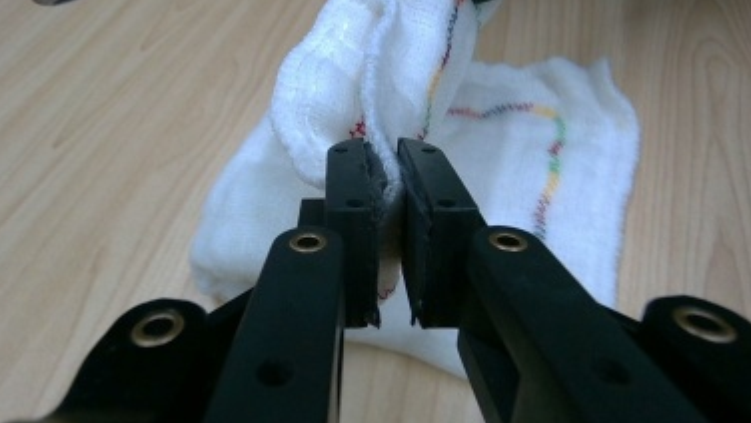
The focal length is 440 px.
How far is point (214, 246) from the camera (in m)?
0.17
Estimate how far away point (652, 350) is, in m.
0.06
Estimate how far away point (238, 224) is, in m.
0.17
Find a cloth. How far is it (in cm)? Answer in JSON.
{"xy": [382, 82], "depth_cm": 10.7}
